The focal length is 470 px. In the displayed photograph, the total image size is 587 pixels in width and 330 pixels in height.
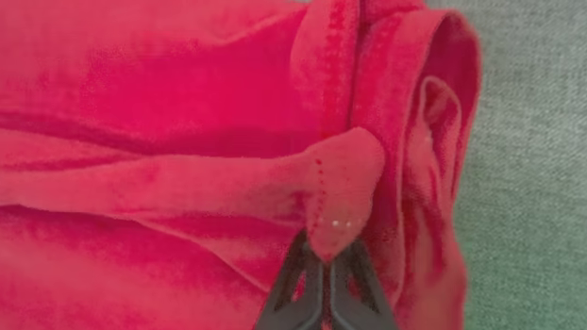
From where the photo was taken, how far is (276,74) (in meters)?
0.121

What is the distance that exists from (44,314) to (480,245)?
0.452 feet

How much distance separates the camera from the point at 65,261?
0.493ft

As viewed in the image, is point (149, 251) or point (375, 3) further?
point (149, 251)

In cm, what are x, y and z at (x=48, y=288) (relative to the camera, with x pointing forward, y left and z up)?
(15.5, 7.9, -4.0)

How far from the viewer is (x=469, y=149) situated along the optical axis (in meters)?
0.117

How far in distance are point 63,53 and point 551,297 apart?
0.153m

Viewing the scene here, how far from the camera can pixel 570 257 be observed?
10.9 cm

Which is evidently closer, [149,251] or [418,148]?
[418,148]

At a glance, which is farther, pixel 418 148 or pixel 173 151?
pixel 173 151

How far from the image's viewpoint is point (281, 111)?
121mm

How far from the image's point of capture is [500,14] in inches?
4.54

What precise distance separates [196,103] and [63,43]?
50 millimetres

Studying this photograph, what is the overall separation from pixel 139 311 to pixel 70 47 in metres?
0.083

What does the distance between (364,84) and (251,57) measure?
1.36 inches

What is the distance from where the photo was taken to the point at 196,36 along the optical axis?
128mm

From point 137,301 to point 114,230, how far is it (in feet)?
0.073

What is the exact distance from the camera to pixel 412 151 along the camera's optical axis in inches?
3.91

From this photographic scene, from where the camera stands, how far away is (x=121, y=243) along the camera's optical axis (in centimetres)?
14.2

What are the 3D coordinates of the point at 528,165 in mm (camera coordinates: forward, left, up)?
(113, -58, 0)

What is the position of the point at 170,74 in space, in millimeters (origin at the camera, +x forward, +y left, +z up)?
(132, 34, 25)
